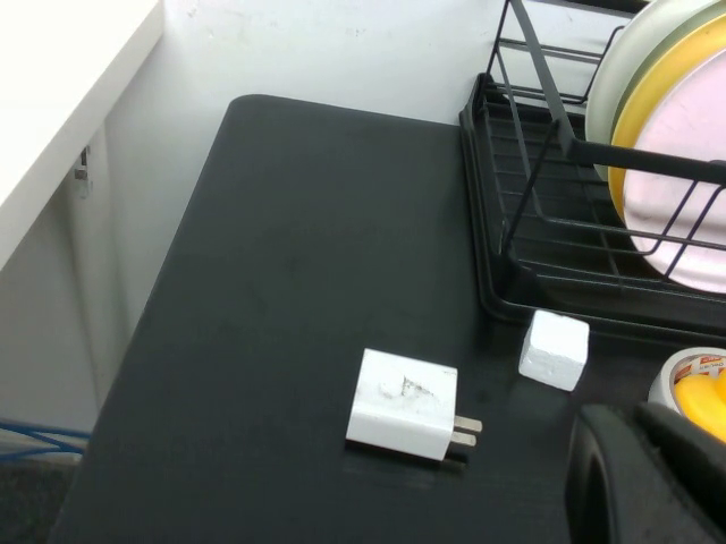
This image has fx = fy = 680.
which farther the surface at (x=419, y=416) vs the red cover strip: no red cover strip in view
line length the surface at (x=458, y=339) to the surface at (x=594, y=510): 0.346 m
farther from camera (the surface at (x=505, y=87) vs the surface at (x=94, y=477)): the surface at (x=505, y=87)
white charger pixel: (x=404, y=406)
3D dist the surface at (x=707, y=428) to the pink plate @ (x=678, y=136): 0.196 m
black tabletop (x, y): (x=295, y=272)
